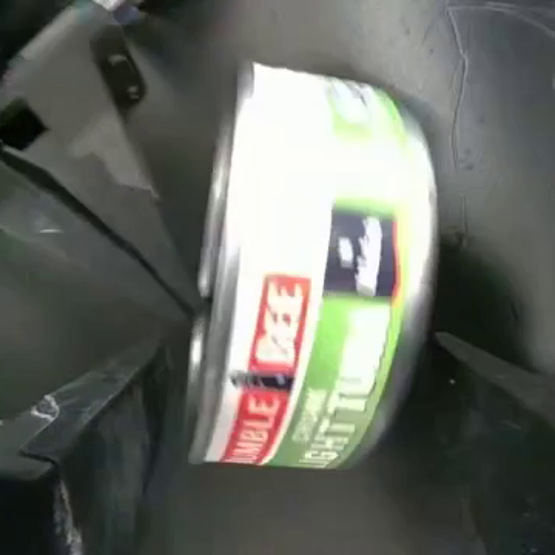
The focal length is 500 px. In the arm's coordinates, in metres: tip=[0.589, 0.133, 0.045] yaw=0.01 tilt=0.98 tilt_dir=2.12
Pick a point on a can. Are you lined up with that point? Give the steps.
Can: at (315, 279)
Where the gripper would land if lowered straight down: (306, 362)
Gap right in the picture ≈ 0.012 m
Gap up in the picture ≈ 0.010 m
Picture right, in the arm's axes = (cos(yaw), sin(yaw)) = (cos(0.01), sin(0.01)) = (1.000, 0.010)
Picture up, in the arm's axes = (-sin(yaw), cos(yaw)) = (-0.010, 1.000)
Move = gap right · picture right + gap up · picture up = 0.012 · (1.000, 0.010) + 0.010 · (-0.010, 1.000) = (0.012, 0.010) m
New position = tip + move = (0.589, 0.133) + (0.012, 0.010) = (0.601, 0.143) m
Length of the move = √(0.012² + 0.010²) = 0.016 m
Lined up (within 0.02 m)? 0.016 < 0.02, so yes
